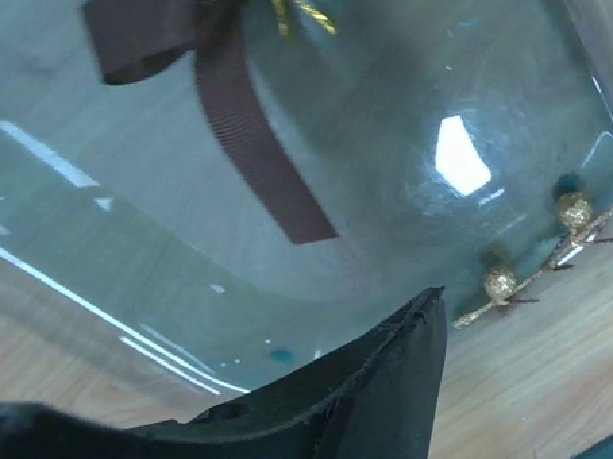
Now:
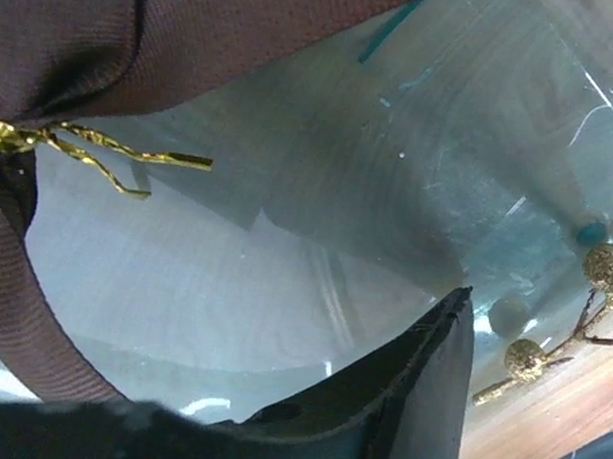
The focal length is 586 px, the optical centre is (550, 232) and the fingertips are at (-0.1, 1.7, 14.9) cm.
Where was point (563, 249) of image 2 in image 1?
[545, 194]
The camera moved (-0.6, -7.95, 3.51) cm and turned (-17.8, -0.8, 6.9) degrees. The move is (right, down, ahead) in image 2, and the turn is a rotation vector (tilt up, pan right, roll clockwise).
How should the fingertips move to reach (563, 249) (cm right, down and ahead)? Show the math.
Same point in image 1: (545, 194)
Lens distortion: small
Without the rotation = (545, 194) rotated by (17.8, 0.8, -6.9) degrees = (537, 2)
Disparity in y = 2 − 249 = -247 px
Pixels from centre = 2 − 232 = -230 px
Depth = (focal length × move down − pixels from centre × move ahead) / disparity = (586 × (-7.95) − (-230) × 3.51) / (-247) = (-4658.7 − (-807.3)) / (-247) = -3851.4 / (-247) = 15.6 cm
Right of the camera = (x − centre x) × depth / focal length = (563 − 550) × 15.6 / 586 = 0.3 cm
Down from the camera = (y − centre y) × depth / focal length = (249 − 232) × 15.6 / 586 = 0.5 cm
From the fingertips = (right, down, depth) − fingertips = (0.3, 0.5, 15.6) − (-0.1, 1.7, 14.9) = (0.4, -1.2, 0.7) cm
Between the fingers? maybe
